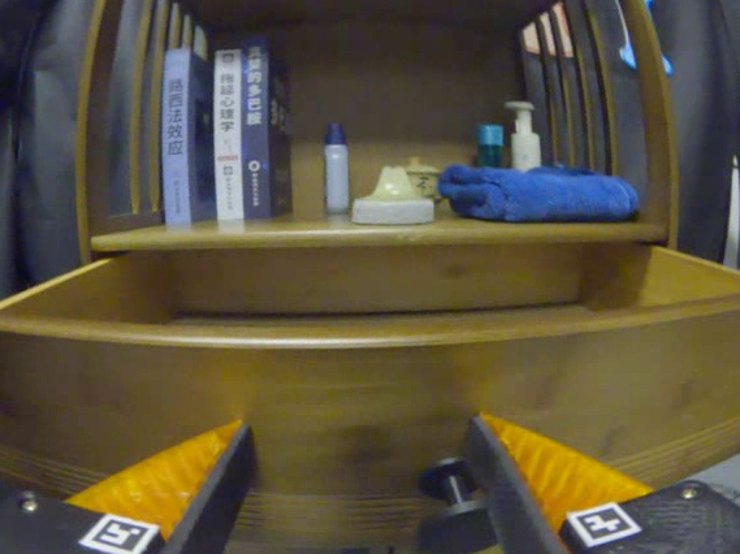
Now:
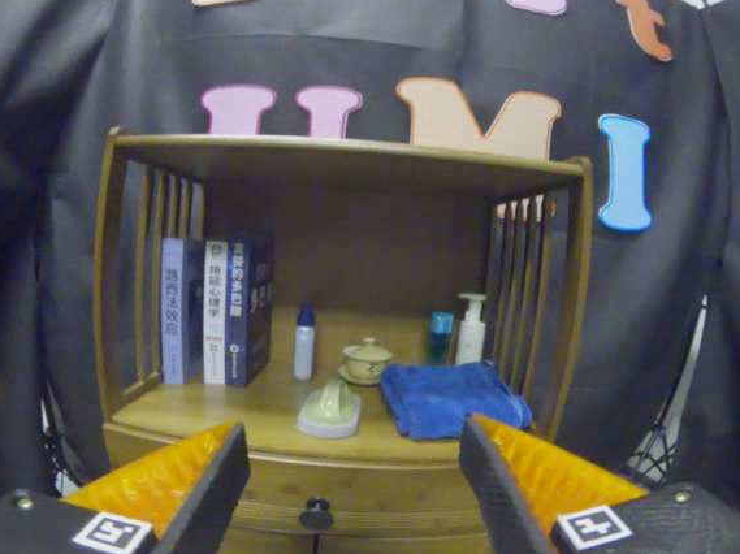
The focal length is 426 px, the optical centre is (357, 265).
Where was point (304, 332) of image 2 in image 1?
[336, 150]
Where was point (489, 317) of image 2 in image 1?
[542, 131]
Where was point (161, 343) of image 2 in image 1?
[162, 171]
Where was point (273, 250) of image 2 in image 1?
[288, 75]
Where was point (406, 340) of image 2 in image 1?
hidden
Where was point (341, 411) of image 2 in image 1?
[411, 190]
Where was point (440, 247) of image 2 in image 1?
[470, 76]
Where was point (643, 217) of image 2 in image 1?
hidden
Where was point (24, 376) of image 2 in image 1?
out of view
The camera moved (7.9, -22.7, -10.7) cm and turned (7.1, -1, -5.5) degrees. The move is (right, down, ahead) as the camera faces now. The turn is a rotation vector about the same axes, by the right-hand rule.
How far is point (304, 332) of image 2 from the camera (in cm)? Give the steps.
Match in image 1: (336, 150)
Lens distortion: too large to triangulate
Depth ≈ 68.1 cm
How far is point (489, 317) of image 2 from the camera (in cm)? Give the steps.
Match in image 1: (542, 131)
Lens distortion: too large to triangulate
Depth ≈ 70.6 cm
